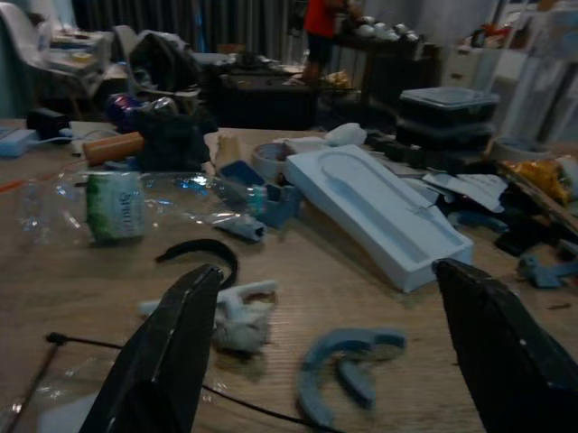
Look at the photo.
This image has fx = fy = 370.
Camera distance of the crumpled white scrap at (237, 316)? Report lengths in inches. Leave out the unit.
9.6
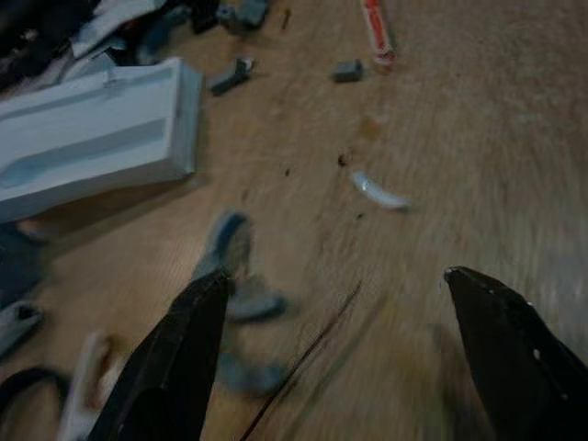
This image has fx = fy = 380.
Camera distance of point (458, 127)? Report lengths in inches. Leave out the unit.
7.0
